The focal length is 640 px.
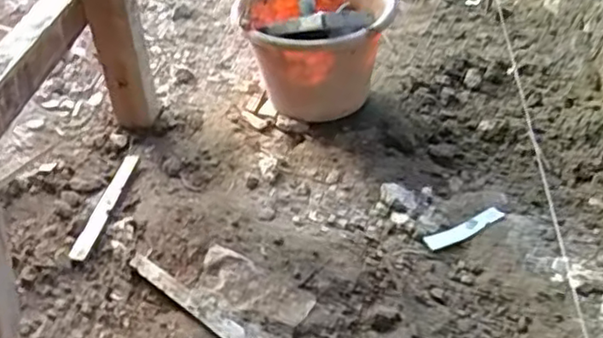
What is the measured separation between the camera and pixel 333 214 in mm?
872

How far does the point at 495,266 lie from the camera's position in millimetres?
811

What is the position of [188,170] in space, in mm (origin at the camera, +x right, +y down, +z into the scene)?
(-167, 3, 945)

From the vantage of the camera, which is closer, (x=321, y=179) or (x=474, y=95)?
(x=321, y=179)

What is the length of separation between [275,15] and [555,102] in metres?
0.484

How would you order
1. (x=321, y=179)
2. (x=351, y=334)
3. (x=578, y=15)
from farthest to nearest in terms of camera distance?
(x=578, y=15) → (x=321, y=179) → (x=351, y=334)

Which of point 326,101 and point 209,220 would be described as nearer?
point 209,220

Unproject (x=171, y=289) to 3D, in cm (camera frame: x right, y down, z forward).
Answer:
(-15.5, 14.3, 76.3)

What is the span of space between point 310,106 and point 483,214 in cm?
32.1

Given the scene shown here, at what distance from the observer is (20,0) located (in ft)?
4.298

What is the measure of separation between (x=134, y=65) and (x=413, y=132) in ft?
1.411

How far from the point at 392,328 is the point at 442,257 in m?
0.136

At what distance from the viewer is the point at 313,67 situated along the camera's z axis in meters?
0.903

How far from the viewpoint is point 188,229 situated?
84.2 centimetres

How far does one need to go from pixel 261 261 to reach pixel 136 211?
19.8 cm

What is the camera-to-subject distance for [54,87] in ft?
3.680

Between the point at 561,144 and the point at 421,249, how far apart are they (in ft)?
1.027

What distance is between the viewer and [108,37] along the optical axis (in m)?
0.877

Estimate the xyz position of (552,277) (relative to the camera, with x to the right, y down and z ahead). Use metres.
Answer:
(0.310, 0.134, 0.798)

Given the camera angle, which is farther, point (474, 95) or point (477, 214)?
point (474, 95)

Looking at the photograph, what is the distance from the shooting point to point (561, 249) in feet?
2.731

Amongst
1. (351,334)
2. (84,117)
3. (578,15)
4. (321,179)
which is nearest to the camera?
(351,334)

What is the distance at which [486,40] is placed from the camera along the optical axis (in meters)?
1.209
